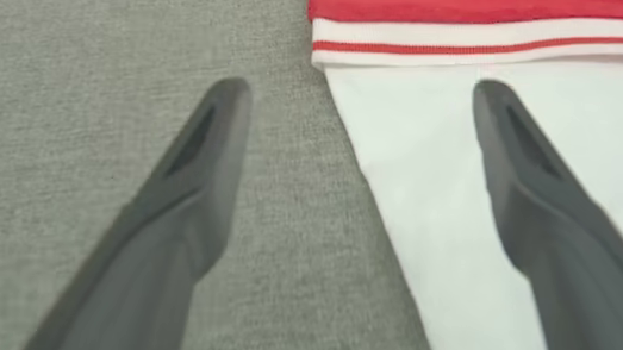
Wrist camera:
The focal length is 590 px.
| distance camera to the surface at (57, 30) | 230mm. |
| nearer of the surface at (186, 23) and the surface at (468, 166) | The surface at (468, 166). |
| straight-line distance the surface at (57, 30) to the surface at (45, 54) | 14mm. |
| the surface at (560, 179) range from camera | 79mm. |
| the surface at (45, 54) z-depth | 221mm. |
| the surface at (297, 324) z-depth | 153mm. |
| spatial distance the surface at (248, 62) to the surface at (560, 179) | 144mm. |
